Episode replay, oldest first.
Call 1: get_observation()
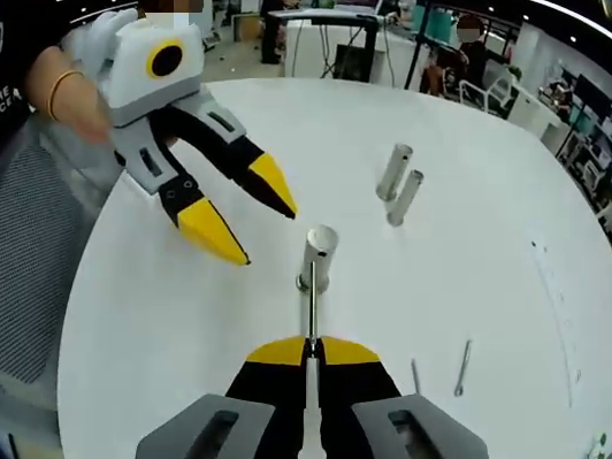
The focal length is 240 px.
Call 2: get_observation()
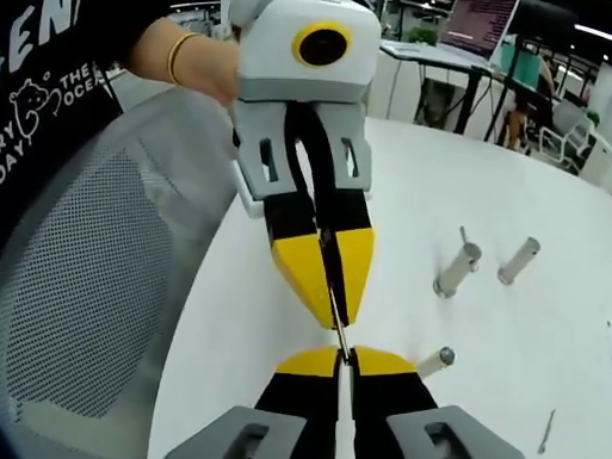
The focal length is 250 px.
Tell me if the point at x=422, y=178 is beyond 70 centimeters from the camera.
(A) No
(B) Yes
A
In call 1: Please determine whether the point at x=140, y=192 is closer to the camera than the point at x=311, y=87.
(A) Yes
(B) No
A
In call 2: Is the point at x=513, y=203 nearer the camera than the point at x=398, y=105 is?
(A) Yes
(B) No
A
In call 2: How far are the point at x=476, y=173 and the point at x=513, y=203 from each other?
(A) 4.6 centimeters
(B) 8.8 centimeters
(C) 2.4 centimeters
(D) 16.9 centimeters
B
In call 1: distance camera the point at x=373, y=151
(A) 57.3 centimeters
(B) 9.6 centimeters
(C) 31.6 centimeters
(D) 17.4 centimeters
C
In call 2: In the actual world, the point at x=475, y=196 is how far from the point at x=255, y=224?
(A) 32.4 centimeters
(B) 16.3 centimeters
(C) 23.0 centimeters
A
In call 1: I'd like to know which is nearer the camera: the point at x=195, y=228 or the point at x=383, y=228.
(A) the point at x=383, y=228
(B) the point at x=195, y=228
B
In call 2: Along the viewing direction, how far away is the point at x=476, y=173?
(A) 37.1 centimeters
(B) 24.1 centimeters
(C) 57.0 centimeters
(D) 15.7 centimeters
A
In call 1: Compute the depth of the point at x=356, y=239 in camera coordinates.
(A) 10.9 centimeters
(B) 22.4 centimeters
B
